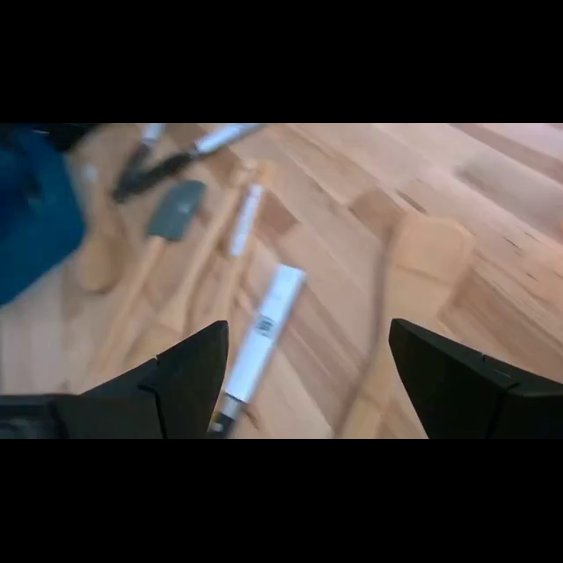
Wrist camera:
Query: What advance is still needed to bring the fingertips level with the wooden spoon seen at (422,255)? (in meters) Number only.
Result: 0.141
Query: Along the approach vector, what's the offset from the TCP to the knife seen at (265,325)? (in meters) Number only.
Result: 0.132
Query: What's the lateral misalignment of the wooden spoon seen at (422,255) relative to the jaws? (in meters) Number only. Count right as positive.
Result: +0.105
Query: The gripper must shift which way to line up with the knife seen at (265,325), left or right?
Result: left
